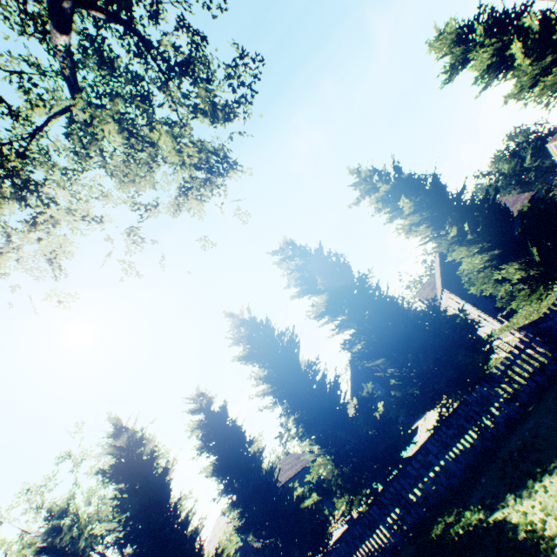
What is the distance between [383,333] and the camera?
11.8 meters

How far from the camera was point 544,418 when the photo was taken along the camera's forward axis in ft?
23.6

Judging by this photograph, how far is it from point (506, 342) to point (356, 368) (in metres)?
27.4

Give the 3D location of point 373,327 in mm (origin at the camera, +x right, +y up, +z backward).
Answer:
(4205, -2170, -12289)

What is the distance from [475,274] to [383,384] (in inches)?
1092

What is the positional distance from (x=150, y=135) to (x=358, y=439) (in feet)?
41.8

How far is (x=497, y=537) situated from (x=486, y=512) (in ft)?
4.07

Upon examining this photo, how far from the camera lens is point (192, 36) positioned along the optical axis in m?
5.88

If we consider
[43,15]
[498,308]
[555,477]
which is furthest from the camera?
[498,308]

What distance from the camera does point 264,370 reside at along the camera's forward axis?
1456cm

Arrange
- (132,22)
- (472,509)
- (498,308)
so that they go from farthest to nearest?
(498,308)
(472,509)
(132,22)

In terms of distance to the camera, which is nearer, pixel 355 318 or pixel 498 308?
pixel 355 318

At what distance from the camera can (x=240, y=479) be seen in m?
14.3

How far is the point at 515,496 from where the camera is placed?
5.80 metres

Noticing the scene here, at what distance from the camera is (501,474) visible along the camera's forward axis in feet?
22.5

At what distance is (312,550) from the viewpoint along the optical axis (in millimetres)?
11375

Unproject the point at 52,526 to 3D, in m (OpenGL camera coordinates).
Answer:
(-13.58, -14.94, -16.75)

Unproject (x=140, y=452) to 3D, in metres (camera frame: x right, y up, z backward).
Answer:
(-8.23, -10.36, -16.62)

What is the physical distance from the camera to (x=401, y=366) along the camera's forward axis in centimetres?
1067

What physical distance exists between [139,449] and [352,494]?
13053 millimetres

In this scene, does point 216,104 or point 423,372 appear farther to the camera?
point 423,372

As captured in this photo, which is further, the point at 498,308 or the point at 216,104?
the point at 498,308

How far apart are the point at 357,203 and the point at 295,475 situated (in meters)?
47.4
